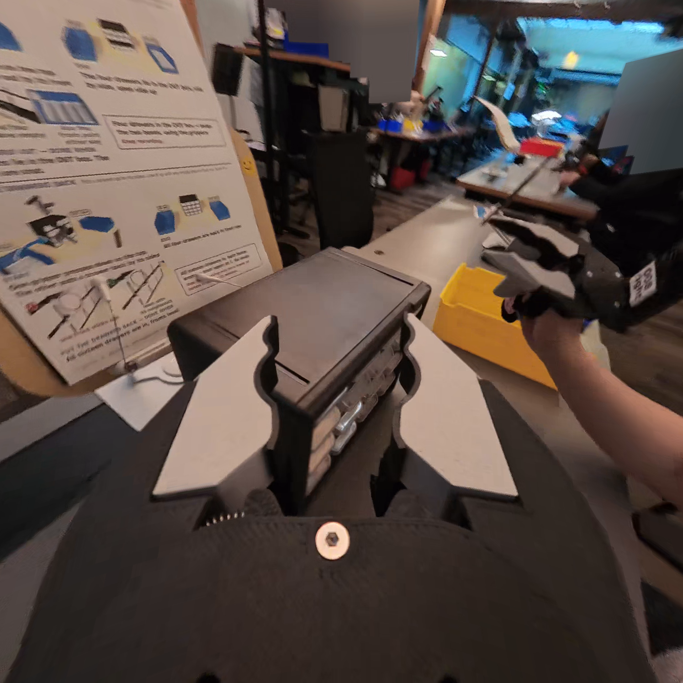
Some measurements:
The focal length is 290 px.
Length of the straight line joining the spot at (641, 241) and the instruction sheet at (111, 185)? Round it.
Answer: 92 inches
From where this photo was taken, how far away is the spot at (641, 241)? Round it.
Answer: 63 inches
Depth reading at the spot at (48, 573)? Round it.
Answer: 2 inches
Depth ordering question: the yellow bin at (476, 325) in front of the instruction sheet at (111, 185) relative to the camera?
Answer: No
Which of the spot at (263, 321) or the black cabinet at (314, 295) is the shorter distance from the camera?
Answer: The spot at (263, 321)
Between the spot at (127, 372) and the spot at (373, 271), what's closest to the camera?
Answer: The spot at (127, 372)
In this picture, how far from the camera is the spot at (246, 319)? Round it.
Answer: 11 inches
